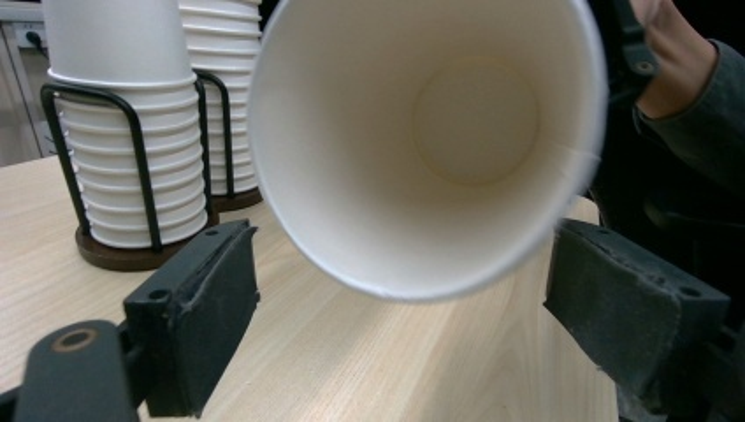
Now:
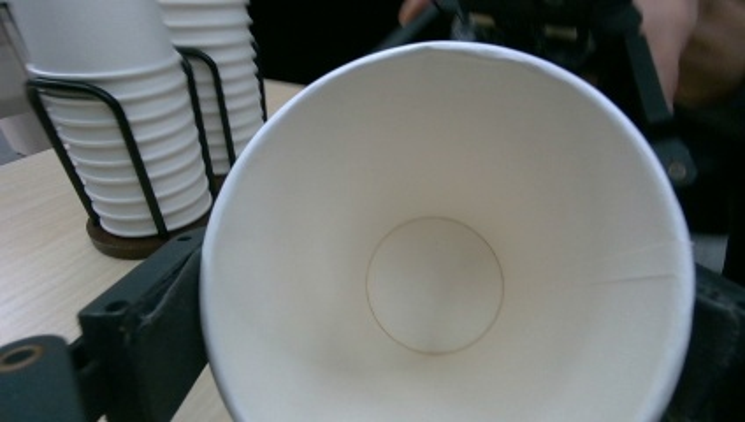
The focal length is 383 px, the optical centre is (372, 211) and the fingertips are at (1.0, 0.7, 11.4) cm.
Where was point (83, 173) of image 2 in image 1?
[84, 179]
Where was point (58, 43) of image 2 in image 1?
[83, 49]
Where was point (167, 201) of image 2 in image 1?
[166, 214]
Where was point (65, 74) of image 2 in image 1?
[85, 81]
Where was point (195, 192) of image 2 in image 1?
[193, 208]
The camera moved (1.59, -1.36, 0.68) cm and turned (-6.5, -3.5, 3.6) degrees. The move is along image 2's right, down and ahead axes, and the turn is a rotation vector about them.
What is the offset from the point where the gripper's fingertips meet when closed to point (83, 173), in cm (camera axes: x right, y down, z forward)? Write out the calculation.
Same point in image 1: (84, 179)
Lens distortion: small
With the camera's turn undone = (84, 179) rotated by (6.5, 3.5, -3.6) degrees = (113, 154)
Shift in x = 113 - 83 = 30 px
Pixels from centre = 113 - 372 = -259 px
Depth = (focal length × move right - pixels from centre × move ahead) / shift = (383 × 1.59 - (-259) × 0.68) / 30 = (608.97 - (-176.12)) / 30 = 785.09 / 30 = 26.2 cm
Right of the camera ≈ -20.0 cm
Down from the camera ≈ -2.7 cm
From the fingertips = (right, down, depth) - fingertips = (-20.0, -2.7, 26.2) - (1.0, 0.7, 11.4) = (-21.0, -3.4, 14.8) cm
Would the fingertips close on that exact spot? no
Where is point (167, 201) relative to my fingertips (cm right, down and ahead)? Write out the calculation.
Same point in image 1: (166, 214)
Lens distortion: small
With the camera's turn undone = (166, 214) rotated by (6.5, 3.5, -3.6) degrees = (194, 183)
Shift in x = 194 - 167 = 27 px
Pixels from centre = 194 - 372 = -178 px
Depth = (focal length × move right - pixels from centre × move ahead) / shift = (383 × 1.59 - (-178) × 0.68) / 27 = (608.97 - (-121.04)) / 27 = 730.01 / 27 = 27.0 cm
Right of the camera = (x - centre x) × depth / focal length = (167 - 372) × 27.0 / 383 = -14.5 cm
Down from the camera = (y - centre y) × depth / focal length = (201 - 211) × 27.0 / 383 = -0.7 cm
From the fingertips = (right, down, depth) - fingertips = (-14.5, -0.7, 27.0) - (1.0, 0.7, 11.4) = (-15.5, -1.4, 15.6) cm
Would the fingertips close on that exact spot? no
